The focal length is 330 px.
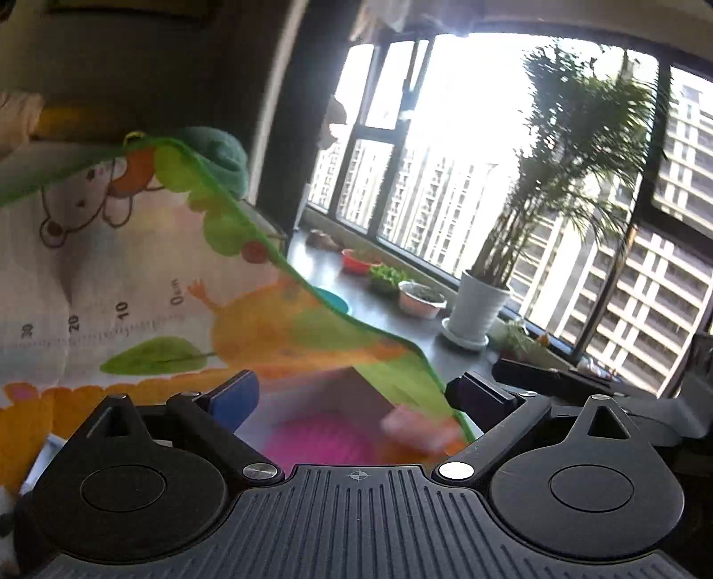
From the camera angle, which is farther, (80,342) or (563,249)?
(563,249)

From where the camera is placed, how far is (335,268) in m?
2.637

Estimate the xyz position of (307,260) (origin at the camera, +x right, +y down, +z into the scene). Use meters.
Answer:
(-0.407, -0.269, 2.653)

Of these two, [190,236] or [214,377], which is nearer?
[214,377]

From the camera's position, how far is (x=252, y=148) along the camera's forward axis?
2.520ft

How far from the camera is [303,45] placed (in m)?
0.856

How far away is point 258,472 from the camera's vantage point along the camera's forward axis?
61 millimetres

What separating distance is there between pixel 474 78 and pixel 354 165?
1502 mm

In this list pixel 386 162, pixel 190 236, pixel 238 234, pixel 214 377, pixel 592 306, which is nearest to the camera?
pixel 214 377

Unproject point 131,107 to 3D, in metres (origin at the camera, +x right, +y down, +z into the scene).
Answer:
(-0.784, -0.648, 0.818)

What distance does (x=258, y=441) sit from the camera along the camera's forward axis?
30.0 cm

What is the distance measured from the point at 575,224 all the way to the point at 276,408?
1.916 metres

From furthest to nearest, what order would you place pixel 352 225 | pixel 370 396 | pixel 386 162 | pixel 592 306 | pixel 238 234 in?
pixel 352 225 > pixel 386 162 > pixel 592 306 > pixel 238 234 > pixel 370 396

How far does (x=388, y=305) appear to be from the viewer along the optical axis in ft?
7.362

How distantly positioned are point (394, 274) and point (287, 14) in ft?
6.478

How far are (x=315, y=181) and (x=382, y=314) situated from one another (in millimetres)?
2255

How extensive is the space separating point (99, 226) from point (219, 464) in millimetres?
529

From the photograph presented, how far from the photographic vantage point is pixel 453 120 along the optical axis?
7.651 ft

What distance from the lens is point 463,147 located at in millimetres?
2312

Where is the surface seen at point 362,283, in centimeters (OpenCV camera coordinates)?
(3.3, -8.1, 250.1)

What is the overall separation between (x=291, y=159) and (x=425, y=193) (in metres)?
1.759

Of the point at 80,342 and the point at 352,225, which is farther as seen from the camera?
the point at 352,225

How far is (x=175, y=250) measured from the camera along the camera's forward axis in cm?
47.5
